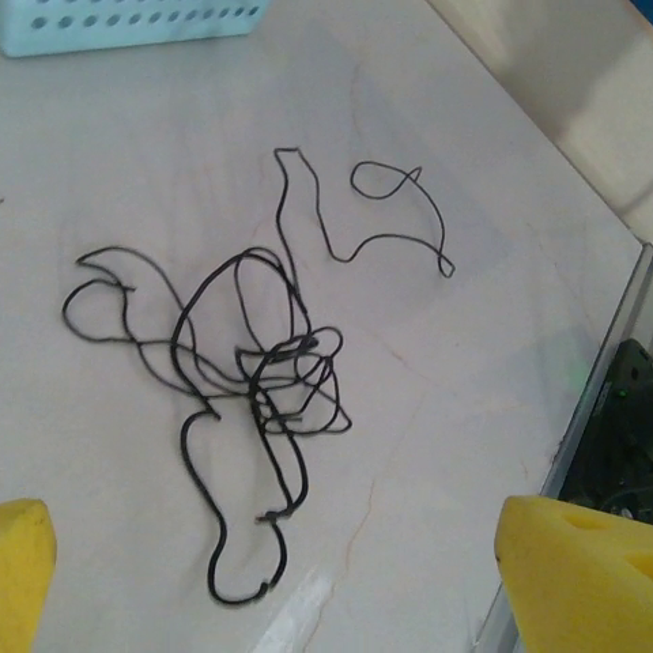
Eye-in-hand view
tip-to-blue basket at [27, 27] offset ... left by 4.7 inches / up by 3.6 inches / forward by 8.9 inches
